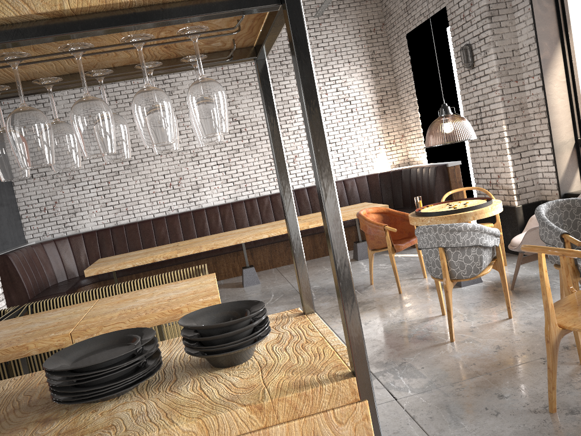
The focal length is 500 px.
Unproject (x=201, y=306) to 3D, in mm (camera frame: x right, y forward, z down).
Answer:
(-613, 3471, 684)

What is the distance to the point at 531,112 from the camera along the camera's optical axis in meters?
5.82

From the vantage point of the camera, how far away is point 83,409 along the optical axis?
133 centimetres

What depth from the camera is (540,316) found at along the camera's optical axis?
402cm

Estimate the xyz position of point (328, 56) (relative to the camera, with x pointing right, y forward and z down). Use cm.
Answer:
(68, 905, -272)

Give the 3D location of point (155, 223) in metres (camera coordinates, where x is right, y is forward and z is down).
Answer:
(-2.19, 8.19, 0.26)

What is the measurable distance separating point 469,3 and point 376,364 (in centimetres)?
449

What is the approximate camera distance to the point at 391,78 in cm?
928

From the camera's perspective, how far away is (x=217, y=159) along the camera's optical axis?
8.78 metres

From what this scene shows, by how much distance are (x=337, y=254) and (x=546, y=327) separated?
2.03m

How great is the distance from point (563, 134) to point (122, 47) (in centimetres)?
536

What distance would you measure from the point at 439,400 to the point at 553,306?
0.90m

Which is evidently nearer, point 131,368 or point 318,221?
point 131,368

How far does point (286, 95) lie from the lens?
8.96 m

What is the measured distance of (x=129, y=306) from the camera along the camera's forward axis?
12.4ft

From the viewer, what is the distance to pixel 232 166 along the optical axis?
29.0 feet

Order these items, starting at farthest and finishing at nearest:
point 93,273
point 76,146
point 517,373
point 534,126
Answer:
point 93,273
point 534,126
point 517,373
point 76,146

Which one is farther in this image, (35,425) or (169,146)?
(169,146)

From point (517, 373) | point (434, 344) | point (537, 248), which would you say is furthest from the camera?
point (434, 344)

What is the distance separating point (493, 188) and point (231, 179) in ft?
14.5

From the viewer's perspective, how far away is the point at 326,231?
1.19m

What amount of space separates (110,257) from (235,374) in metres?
6.40

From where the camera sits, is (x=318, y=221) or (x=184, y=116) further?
(x=184, y=116)
